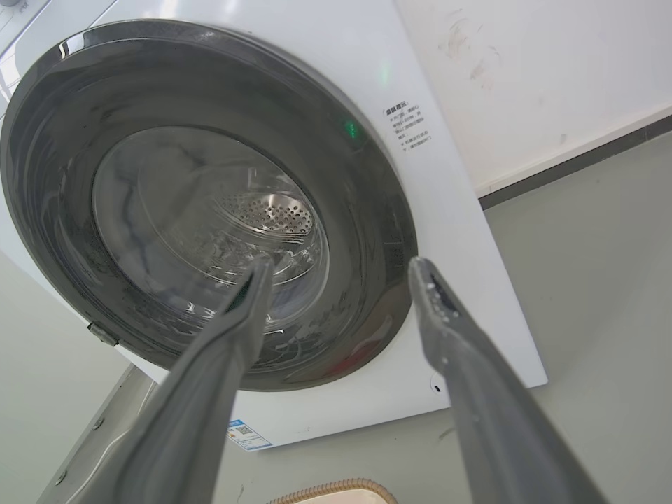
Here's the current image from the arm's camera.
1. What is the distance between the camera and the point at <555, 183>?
Around 93.6 cm.
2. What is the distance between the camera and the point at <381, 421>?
Around 64.5 cm.
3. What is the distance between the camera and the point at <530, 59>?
Around 75.9 cm.
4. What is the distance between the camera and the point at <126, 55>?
Around 28.3 cm.
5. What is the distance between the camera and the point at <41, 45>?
Around 35.4 cm.
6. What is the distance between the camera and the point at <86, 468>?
Around 105.3 cm.
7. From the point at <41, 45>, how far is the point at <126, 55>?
Just about 16.9 cm.
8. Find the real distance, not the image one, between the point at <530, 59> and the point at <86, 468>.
Estimated: 168.7 cm.
